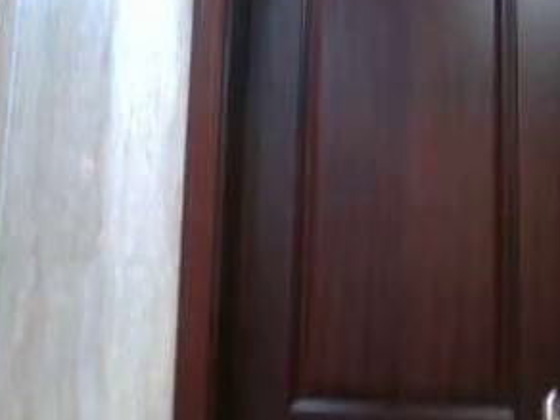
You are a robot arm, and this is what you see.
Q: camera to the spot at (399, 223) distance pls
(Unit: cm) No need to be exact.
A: ~120 centimetres
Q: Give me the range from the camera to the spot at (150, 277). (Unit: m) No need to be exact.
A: ~1.20 metres
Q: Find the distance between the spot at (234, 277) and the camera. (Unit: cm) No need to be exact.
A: ~123 centimetres
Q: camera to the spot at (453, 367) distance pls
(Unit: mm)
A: ~1133 millimetres
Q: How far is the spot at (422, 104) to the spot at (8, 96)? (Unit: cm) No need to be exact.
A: ~82 centimetres
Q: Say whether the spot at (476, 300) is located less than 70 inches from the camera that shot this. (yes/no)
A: yes
